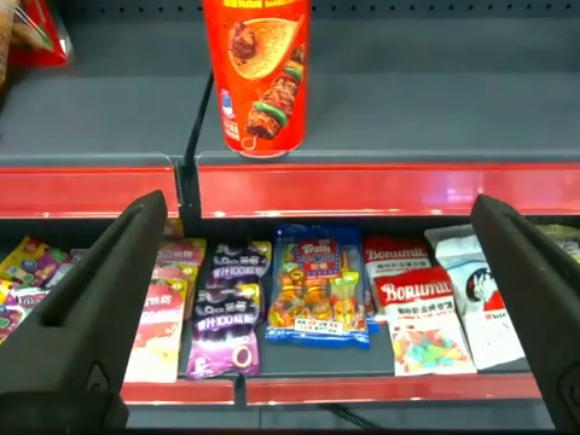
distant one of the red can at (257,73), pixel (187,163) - pixel (187,163)
